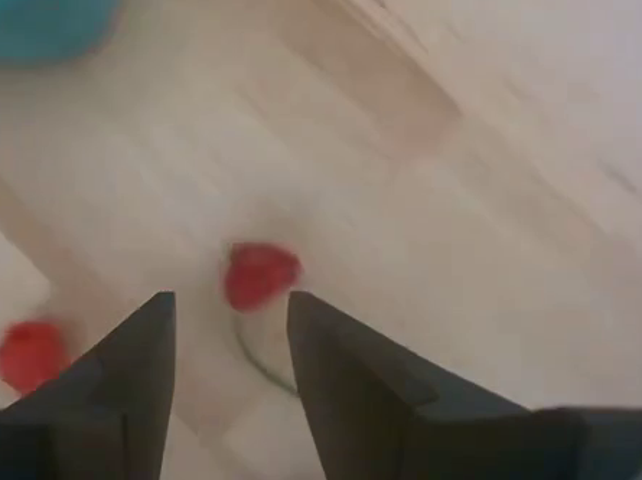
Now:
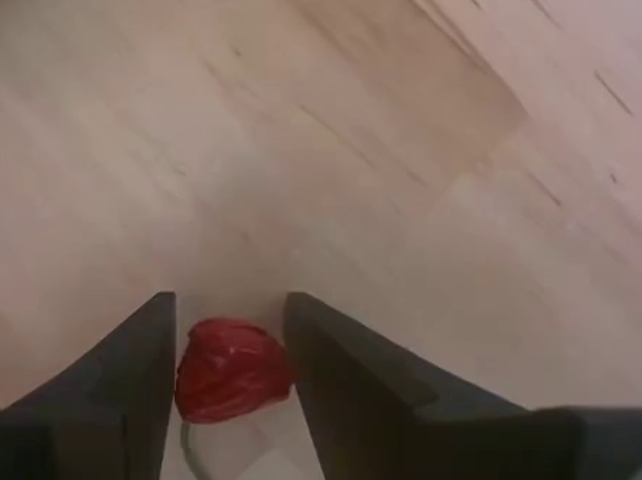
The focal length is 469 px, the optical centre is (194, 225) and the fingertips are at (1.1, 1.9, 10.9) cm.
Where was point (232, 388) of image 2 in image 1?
[269, 280]
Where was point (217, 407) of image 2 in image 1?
[258, 299]
